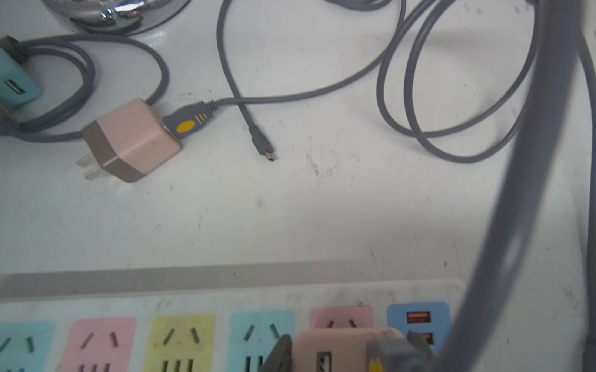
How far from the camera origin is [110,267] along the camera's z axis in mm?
191

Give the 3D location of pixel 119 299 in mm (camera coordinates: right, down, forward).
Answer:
(-102, 63, 157)

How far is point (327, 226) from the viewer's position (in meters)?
0.180

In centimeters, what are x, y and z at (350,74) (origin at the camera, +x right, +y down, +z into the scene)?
(5.1, -9.6, 23.3)

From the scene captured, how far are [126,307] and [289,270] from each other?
0.311 feet

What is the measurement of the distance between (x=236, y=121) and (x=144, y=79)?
0.103m

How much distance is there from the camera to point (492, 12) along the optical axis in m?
0.243

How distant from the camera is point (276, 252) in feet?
0.584

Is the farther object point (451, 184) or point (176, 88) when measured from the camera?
point (176, 88)

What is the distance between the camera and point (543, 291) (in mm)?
142

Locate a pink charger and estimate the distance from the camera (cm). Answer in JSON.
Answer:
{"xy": [333, 369], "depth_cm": 6.4}

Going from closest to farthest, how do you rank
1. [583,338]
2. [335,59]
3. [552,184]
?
[583,338] → [552,184] → [335,59]

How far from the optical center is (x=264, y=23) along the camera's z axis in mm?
272

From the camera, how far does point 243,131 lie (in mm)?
223

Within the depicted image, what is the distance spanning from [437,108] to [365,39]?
10.0cm

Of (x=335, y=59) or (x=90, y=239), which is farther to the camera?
(x=335, y=59)

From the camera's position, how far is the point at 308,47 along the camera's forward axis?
0.253 metres

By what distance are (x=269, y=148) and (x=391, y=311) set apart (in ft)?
0.464
